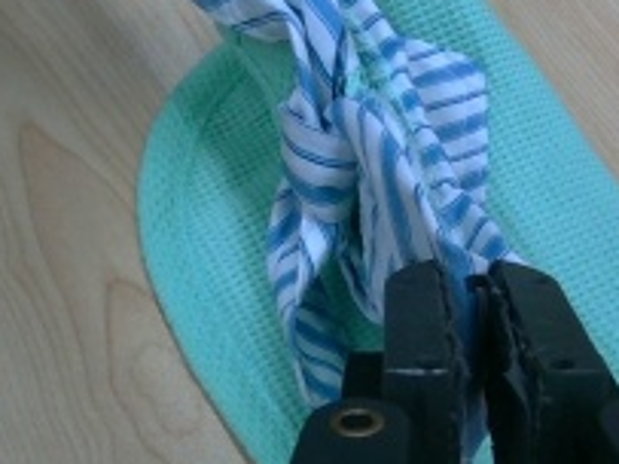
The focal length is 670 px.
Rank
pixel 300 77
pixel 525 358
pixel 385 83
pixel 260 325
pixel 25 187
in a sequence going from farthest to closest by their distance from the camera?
pixel 25 187
pixel 260 325
pixel 385 83
pixel 300 77
pixel 525 358

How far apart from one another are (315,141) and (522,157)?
8.7 cm

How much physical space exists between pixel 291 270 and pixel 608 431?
6.5 centimetres

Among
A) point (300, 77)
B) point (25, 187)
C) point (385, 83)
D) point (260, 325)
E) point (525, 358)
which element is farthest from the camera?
point (25, 187)

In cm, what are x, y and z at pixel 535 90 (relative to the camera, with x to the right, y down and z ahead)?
(6.4, -4.0, 18.4)

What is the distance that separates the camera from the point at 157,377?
16.5 cm

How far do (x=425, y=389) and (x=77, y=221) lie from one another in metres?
0.14

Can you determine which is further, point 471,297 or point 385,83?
point 385,83

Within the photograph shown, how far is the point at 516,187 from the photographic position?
17.2 centimetres

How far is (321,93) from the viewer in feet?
0.38

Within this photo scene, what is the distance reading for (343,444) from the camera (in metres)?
0.06

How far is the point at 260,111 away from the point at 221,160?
0.02 meters

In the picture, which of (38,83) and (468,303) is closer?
(468,303)

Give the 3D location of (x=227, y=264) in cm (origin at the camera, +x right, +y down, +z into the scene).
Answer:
(-2.1, 0.9, 17.7)

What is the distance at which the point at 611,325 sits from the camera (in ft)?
0.50

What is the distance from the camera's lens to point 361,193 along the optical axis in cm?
10.8

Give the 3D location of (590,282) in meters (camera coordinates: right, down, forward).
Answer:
(0.071, 0.013, 0.160)

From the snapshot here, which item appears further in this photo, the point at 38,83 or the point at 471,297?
the point at 38,83

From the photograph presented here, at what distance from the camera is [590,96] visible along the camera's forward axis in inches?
8.26

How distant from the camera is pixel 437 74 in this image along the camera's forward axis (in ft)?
0.58

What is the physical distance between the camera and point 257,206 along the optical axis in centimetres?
18.6

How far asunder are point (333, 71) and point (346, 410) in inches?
2.70

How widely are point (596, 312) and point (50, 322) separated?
13.5 centimetres
